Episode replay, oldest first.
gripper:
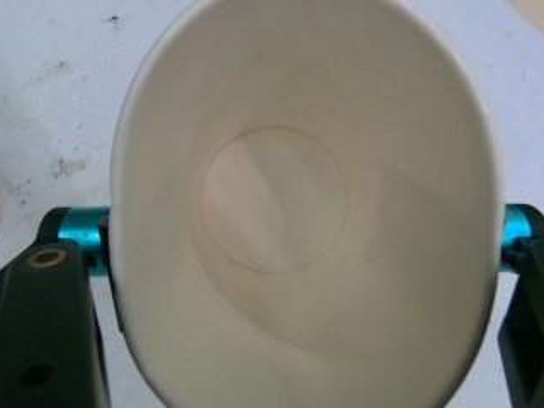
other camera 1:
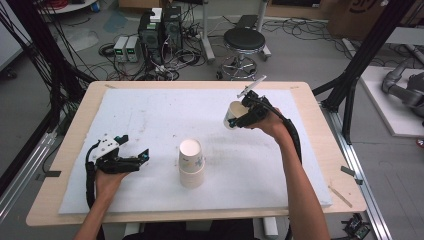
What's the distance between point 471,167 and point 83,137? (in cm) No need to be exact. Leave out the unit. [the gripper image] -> 23
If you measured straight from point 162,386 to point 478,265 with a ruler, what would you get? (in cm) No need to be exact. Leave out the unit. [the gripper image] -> 6
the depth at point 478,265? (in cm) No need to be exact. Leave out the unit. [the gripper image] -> 8
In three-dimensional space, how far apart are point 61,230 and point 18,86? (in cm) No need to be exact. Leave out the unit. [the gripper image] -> 22
